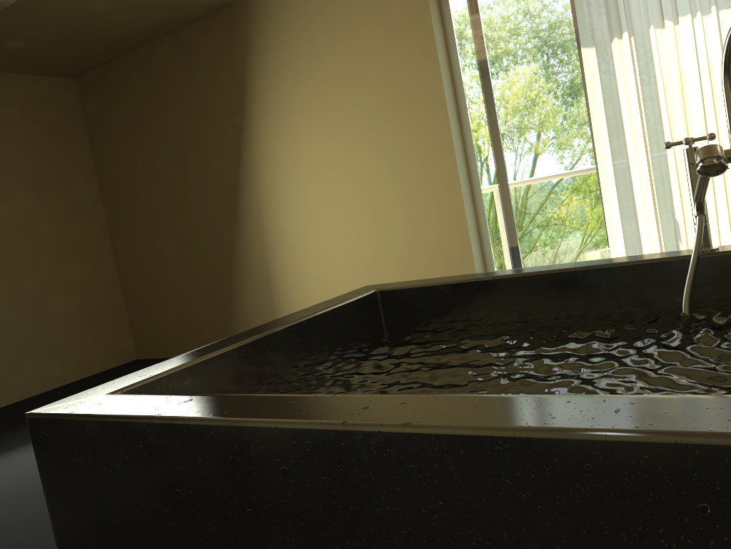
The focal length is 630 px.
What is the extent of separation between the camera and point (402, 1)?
13.1 feet

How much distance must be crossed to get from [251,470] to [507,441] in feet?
1.12

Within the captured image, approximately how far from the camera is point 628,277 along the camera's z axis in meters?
1.43

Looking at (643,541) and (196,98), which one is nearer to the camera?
(643,541)

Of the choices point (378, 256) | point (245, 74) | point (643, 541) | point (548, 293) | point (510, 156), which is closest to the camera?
point (643, 541)

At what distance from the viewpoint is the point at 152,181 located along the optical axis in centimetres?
549

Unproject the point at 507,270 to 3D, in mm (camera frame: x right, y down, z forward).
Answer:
(372, 15, 1664)

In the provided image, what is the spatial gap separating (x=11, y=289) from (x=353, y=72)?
10.7 ft

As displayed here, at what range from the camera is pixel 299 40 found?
4441mm

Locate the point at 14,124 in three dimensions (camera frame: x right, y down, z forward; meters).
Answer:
(-2.93, -1.17, 5.29)

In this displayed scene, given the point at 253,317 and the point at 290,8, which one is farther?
the point at 253,317

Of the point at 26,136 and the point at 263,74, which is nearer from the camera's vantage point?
the point at 263,74

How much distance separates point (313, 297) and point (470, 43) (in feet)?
6.87

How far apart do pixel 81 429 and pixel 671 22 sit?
333 centimetres

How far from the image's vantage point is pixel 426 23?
154 inches

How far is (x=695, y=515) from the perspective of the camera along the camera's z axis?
0.51 m

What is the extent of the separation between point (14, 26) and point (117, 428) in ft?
14.5

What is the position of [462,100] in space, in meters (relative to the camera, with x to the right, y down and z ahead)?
(0.62, -1.05, 4.05)

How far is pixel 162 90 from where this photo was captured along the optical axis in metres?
5.24

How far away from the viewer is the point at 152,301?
5759mm

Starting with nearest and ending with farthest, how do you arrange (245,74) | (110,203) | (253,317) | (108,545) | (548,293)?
(108,545) → (548,293) → (245,74) → (253,317) → (110,203)

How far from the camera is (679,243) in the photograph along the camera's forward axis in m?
3.35

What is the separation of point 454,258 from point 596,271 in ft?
8.61
